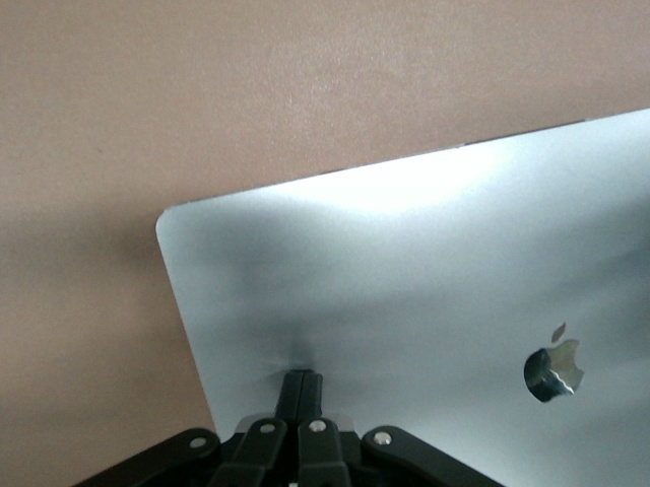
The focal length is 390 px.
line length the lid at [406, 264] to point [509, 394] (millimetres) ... 85
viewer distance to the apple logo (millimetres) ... 187
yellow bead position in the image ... not found
